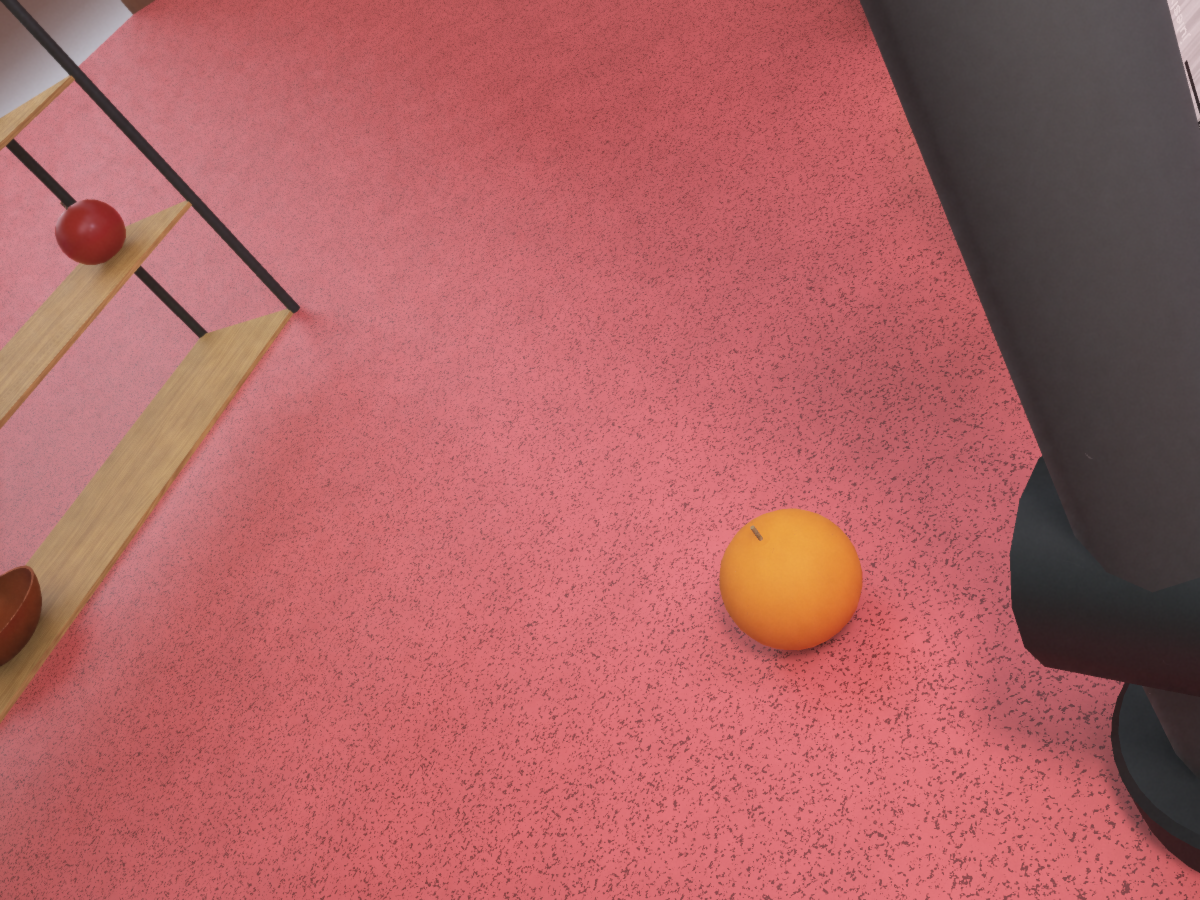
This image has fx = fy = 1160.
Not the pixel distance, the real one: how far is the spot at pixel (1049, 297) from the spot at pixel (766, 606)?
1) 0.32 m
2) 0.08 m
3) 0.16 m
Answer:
1
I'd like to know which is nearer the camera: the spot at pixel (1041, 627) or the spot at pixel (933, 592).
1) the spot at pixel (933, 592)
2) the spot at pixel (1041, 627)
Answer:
2
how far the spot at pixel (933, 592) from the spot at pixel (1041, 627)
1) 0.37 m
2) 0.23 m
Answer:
2
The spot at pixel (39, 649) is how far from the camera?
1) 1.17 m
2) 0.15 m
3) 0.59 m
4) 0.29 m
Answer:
1
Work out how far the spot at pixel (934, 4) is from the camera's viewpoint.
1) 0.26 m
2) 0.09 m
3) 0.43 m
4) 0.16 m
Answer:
1
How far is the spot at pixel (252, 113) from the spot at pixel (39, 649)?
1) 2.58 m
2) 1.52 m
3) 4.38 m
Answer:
2
